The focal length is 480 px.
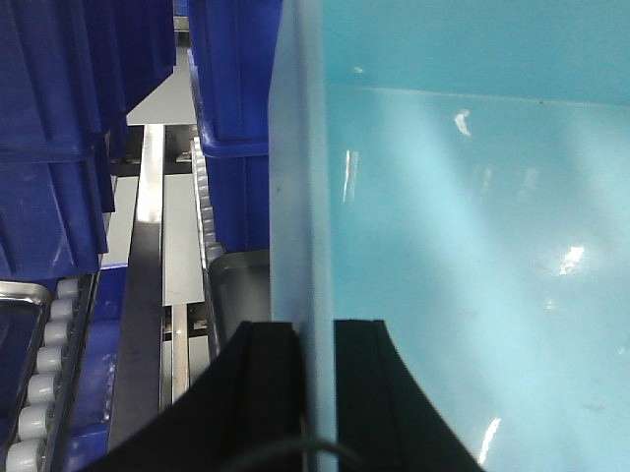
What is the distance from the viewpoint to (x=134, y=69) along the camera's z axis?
2.228 ft

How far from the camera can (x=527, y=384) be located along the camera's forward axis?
7.99 inches

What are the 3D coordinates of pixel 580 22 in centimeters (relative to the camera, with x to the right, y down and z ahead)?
(12.7, -8.9, 22.5)

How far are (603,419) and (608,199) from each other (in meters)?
0.097

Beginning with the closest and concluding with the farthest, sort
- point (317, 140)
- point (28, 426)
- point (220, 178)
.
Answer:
1. point (317, 140)
2. point (28, 426)
3. point (220, 178)

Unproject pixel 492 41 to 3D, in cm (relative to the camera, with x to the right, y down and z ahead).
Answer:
(8.8, -8.1, 22.8)

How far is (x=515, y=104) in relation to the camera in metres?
0.238

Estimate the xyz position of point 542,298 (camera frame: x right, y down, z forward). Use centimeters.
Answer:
(10.6, 3.7, 21.7)

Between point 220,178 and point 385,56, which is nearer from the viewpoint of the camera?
point 385,56

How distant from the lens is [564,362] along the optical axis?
20.9 centimetres

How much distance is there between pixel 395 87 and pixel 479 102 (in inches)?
1.63

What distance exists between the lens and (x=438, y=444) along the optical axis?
74 millimetres

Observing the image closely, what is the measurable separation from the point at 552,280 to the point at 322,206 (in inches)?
5.92

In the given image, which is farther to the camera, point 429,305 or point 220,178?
point 220,178

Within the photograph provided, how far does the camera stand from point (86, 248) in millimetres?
576

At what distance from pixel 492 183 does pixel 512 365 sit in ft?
0.265

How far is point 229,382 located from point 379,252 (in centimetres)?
13.7

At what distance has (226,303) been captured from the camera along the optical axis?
1.963 ft

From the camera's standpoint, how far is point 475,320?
21.1cm

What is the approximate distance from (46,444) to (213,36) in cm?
40.6

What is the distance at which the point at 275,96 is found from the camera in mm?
217

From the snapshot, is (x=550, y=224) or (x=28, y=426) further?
(x=28, y=426)

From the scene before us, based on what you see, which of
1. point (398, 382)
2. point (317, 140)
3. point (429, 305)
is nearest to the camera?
point (398, 382)
